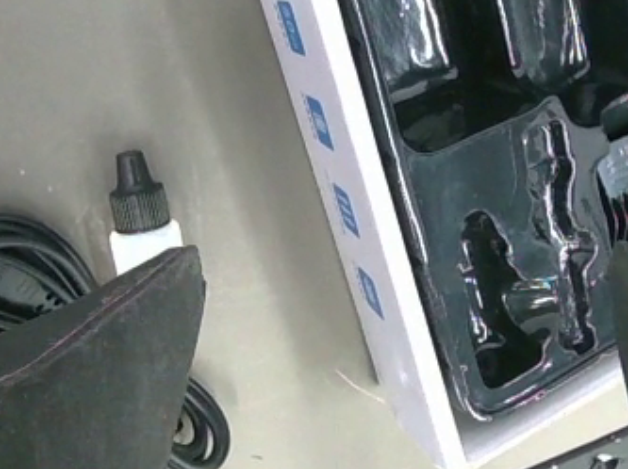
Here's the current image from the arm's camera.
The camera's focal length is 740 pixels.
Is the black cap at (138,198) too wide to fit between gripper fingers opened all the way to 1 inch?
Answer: No
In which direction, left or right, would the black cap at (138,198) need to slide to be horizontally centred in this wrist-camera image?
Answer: Right
